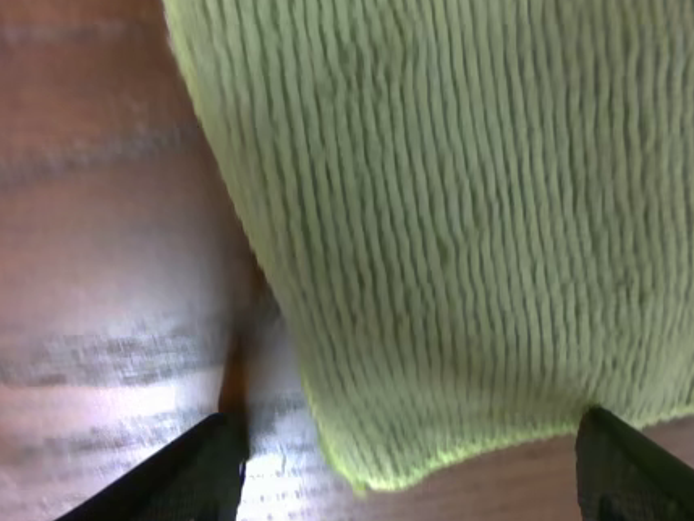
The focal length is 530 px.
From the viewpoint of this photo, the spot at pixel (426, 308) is 3 in away.
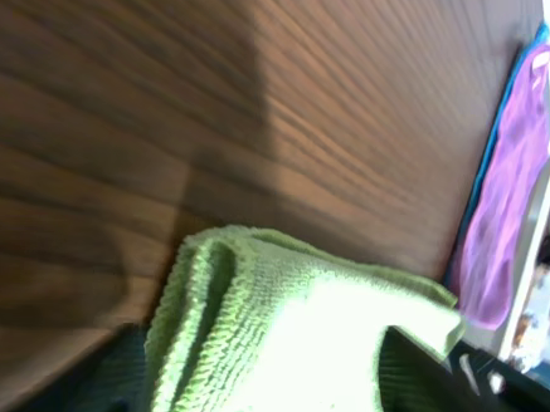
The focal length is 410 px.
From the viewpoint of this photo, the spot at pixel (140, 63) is 4 in away.
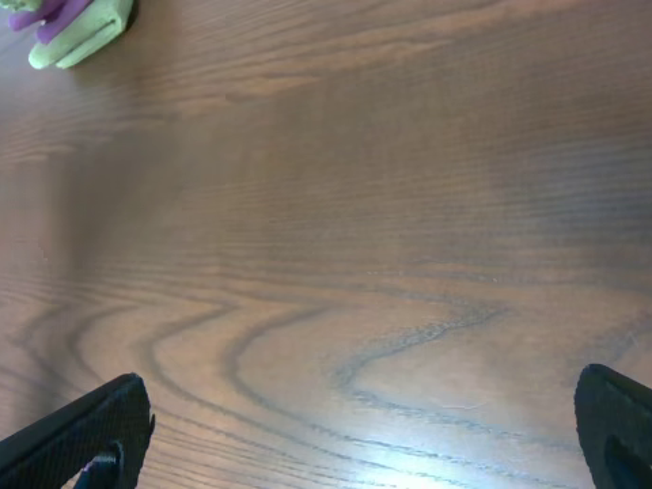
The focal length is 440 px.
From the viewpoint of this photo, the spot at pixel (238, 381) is 13 in away.
